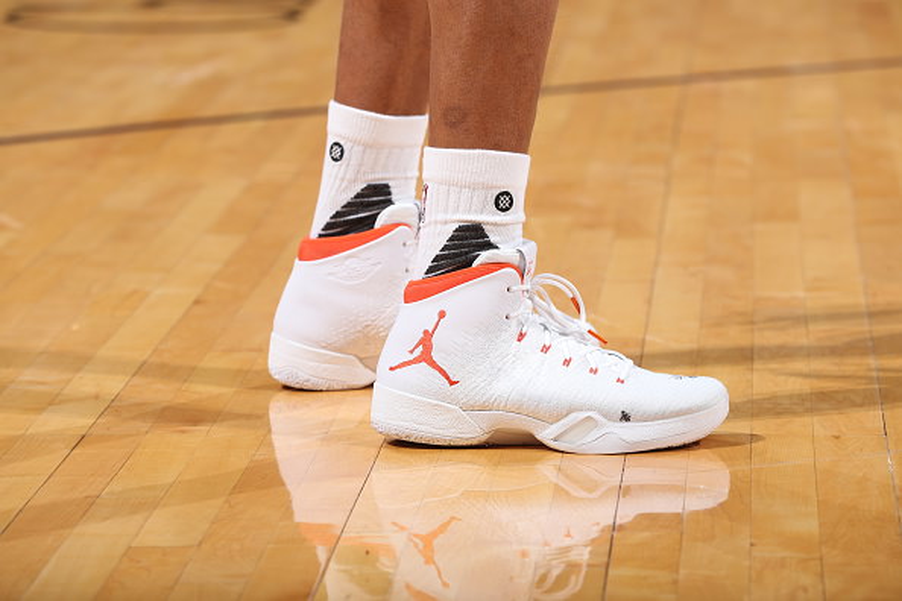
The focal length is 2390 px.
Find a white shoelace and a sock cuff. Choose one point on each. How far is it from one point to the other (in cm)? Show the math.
White shoelace: pixel (564, 322), depth ≈ 217.0 cm
Sock cuff: pixel (476, 169), depth ≈ 208.4 cm
Gap across the image ≈ 15.7 cm
Depth gap = 217.0 − 208.4 = 8.6 cm
Distance = √(gap across the image² + depth gap²) = √(15.7² + 8.6²) = 17.9 cm
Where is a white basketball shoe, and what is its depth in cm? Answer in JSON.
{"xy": [524, 369], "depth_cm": 211.8}
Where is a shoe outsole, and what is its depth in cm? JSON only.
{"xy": [550, 434], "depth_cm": 211.5}
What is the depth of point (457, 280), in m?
2.104
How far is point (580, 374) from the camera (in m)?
2.119
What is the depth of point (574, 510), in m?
1.981
